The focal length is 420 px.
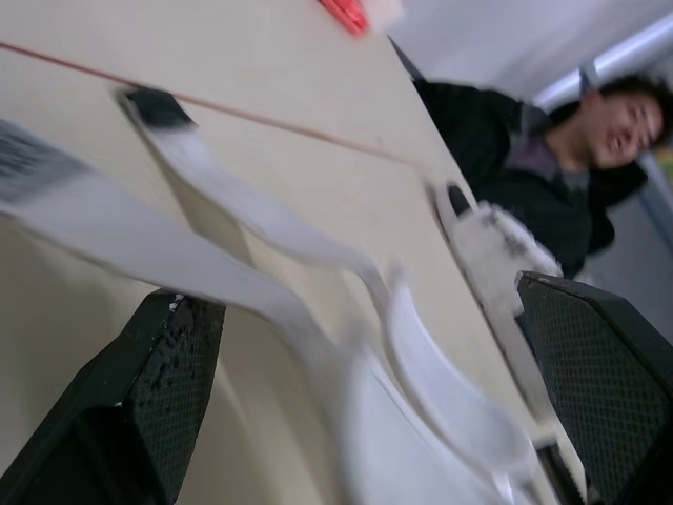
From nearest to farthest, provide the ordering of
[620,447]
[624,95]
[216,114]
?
[620,447], [216,114], [624,95]

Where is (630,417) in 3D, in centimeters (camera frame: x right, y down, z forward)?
(4.5, 2.5, 6.3)

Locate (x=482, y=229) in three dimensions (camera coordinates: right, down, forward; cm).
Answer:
(13.9, -2.2, 39.6)

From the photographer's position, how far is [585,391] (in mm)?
74

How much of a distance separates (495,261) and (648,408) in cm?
34.4

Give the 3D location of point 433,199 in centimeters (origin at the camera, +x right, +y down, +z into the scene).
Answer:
(10.2, -5.7, 43.6)

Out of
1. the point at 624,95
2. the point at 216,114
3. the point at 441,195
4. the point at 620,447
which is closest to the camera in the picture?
the point at 620,447

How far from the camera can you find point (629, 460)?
6.3cm

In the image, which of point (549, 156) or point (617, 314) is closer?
point (617, 314)

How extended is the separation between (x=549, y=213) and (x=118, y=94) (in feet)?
3.167

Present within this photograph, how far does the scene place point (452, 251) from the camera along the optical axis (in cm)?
40.1

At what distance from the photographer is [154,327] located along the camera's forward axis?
0.066 metres

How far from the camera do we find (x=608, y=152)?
936mm

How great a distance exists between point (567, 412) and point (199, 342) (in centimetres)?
7.3

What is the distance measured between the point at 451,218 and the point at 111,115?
341mm

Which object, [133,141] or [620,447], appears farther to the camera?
[133,141]

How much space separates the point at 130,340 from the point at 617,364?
0.077 metres

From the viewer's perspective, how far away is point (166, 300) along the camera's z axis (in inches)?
2.84

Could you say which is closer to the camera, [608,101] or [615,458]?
[615,458]

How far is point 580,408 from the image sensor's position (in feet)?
0.246

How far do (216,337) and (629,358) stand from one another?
7.5 cm

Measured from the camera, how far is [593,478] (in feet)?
0.231

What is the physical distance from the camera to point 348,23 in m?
0.470
